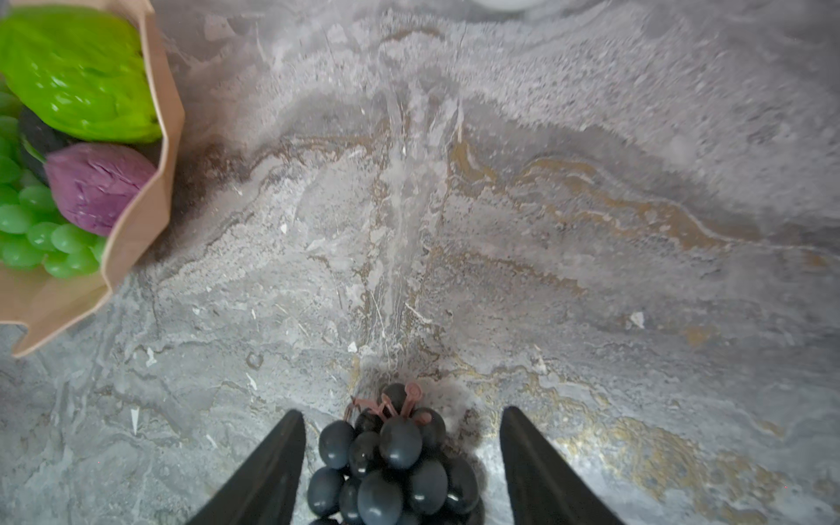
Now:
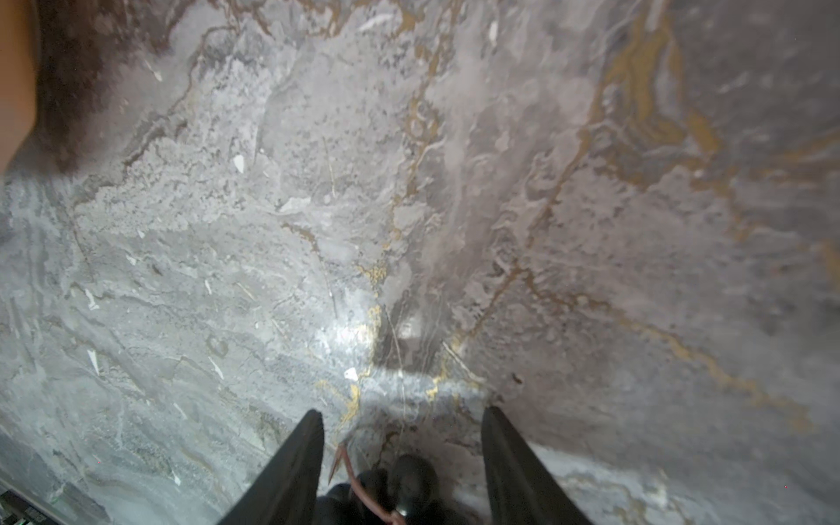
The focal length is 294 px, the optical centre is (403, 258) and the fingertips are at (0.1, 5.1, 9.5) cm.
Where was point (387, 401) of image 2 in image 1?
[377, 360]
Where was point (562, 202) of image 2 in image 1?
[446, 211]
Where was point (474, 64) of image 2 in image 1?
[398, 163]
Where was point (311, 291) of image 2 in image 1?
[325, 294]
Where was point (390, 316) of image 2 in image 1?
[373, 296]
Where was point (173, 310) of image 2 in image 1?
[222, 342]
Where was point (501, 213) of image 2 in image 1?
[421, 222]
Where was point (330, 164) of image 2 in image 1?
[335, 217]
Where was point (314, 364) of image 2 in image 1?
[327, 348]
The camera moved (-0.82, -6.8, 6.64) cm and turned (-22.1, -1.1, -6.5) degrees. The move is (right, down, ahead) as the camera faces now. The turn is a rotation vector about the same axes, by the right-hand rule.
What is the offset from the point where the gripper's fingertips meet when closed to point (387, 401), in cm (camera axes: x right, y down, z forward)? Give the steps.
Same point in image 1: (377, 360)
Lens distortion: small
Corrected for the turn = (377, 360) rotated by (22.1, 1.1, 6.5) degrees = (379, 240)
Parallax in y = 240 - 401 = -161 px
Pixels from centre = 240 - 258 = -18 px
Depth = (focal length * move down - pixels from centre * move ahead) / parallax = (294 * (-6.8) - (-18) * 6.64) / (-161) = (-1999.2 - (-119.52)) / (-161) = -1879.68 / (-161) = 11.7 cm
Right of the camera ~ -0.6 cm
Down from the camera ~ 5.3 cm
From the fingertips = (right, down, depth) - fingertips = (-0.6, 5.3, 11.7) - (0.1, 5.1, 9.5) = (-0.7, 0.2, 2.2) cm
Between the fingers? no
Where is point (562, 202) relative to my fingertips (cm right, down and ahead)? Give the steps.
Same point in image 1: (446, 211)
Lens distortion: small
Corrected for the turn = (446, 211) rotated by (22.1, 1.1, 6.5) degrees = (472, 87)
Parallax in y = 87 - 202 = -115 px
Pixels from centre = 87 - 258 = -171 px
Depth = (focal length * move down - pixels from centre * move ahead) / parallax = (294 * (-6.8) - (-171) * 6.64) / (-115) = (-1999.2 - (-1135.44)) / (-115) = -863.76 / (-115) = 7.5 cm
Right of the camera = (x - centre x) * depth / focal length = (562 - 403) * 7.5 / 294 = 4.1 cm
Down from the camera = (y - centre y) * depth / focal length = (202 - 258) * 7.5 / 294 = -1.4 cm
From the fingertips = (right, down, depth) - fingertips = (4.1, -1.4, 7.5) - (0.1, 5.1, 9.5) = (4.0, -6.5, -2.0) cm
Between the fingers? no
